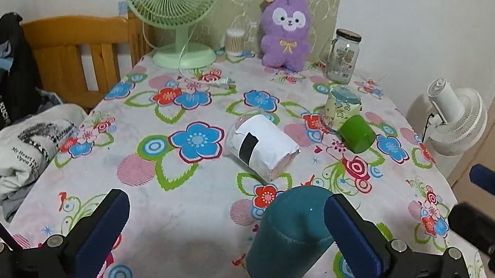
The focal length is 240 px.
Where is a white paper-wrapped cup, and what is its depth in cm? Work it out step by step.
Pixel: (255, 141)
Edge pixels: (246, 164), (276, 126)
Size in the image = sqrt((276 - 246)**2 + (164 - 126)**2) = 48 px
Physical size ~ 6.1 cm
Distance from the camera = focal length * physical size / size in the image = 240 * 6.1 / 48 = 30.5 cm
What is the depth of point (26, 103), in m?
0.661
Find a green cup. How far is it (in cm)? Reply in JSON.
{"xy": [358, 136], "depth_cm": 34.7}
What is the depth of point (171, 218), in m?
0.254
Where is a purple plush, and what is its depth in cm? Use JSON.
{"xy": [285, 20], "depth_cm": 57.3}
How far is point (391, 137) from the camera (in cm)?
41.1
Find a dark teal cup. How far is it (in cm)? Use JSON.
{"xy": [292, 238], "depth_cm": 13.4}
